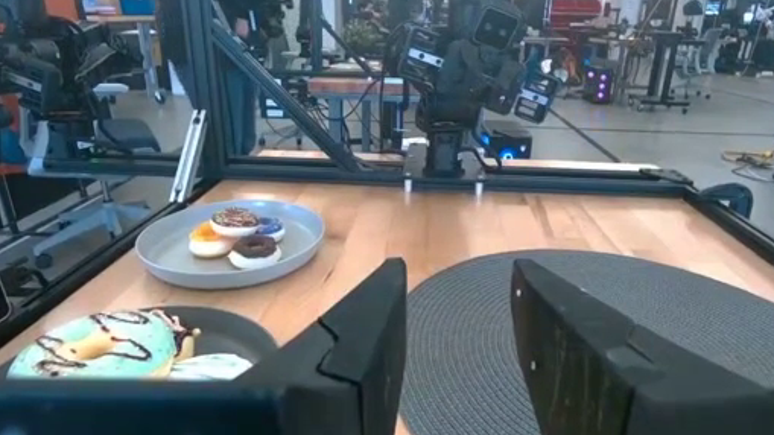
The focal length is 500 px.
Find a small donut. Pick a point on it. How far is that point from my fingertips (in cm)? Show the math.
Where the fingertips would meet: pixel (454, 295), depth ≈ 10.9 cm
Small donut: pixel (233, 221), depth ≈ 51.5 cm
Forward = object depth − fingertip depth = 51.5 − 10.9 = 40.6 cm
Right of the fingertips ≈ -19.0 cm
Down from the fingertips ≈ -0.8 cm
Total distance = √(forward² + right² + down²) = √(40.6² + (-19.0)² + (-0.8)²) = 44.8 cm
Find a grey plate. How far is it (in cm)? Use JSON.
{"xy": [186, 271], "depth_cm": 48.6}
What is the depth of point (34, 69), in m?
0.69
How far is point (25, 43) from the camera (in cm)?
69.3
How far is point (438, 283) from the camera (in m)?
0.48
